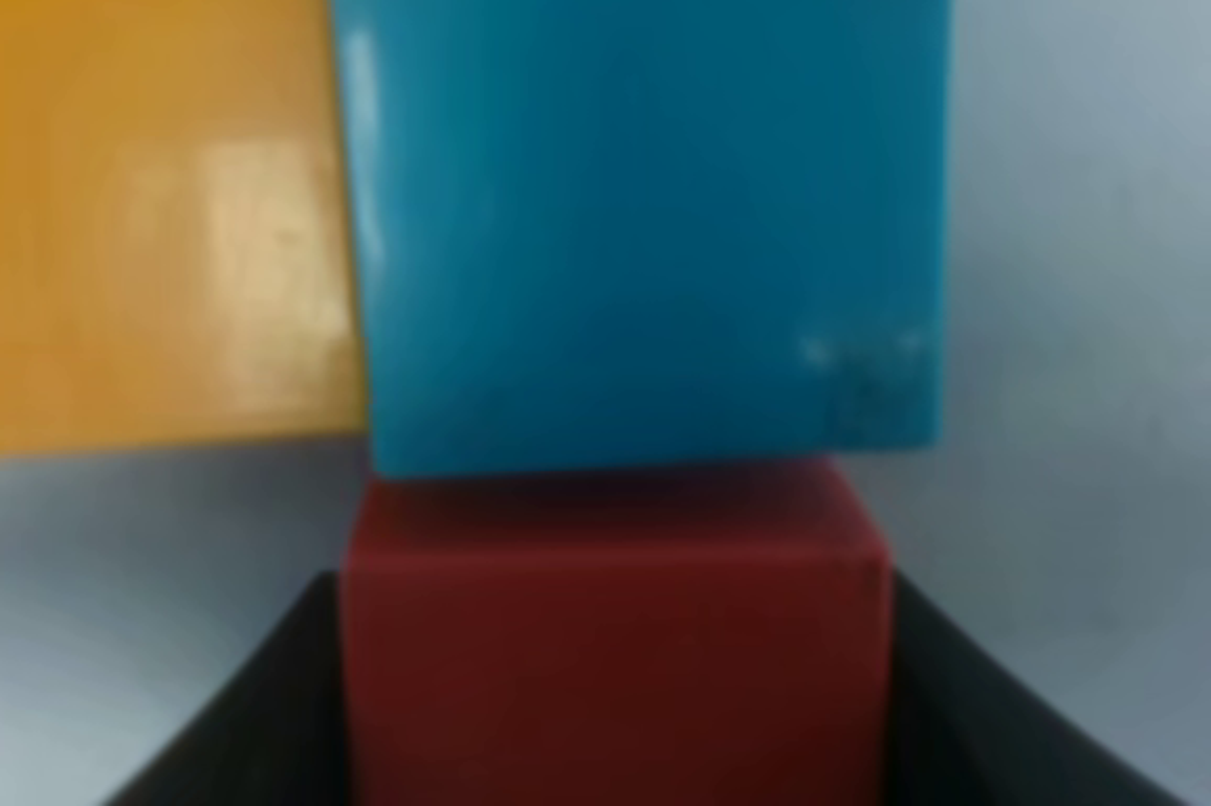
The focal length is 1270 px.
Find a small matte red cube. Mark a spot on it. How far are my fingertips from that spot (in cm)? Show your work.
Where the fingertips would meet: pixel (571, 622), depth: about 12.0 cm
Small matte red cube: pixel (612, 629), depth: about 10.2 cm
Forward = object depth - fingertip depth = 10.2 - 12.0 = -1.8 cm
Right of the fingertips: about 0.3 cm
Down from the fingertips: about -0.4 cm
Distance = sqrt(forward^2 + right^2 + down^2) = sqrt((-1.8)^2 + 0.3^2 + (-0.4)^2) = 1.9 cm
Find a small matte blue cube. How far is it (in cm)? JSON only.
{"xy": [642, 155], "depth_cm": 9.3}
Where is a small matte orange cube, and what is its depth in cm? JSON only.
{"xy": [101, 147], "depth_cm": 9.8}
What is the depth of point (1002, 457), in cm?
12.9
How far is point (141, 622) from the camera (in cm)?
13.3
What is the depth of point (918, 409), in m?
0.096
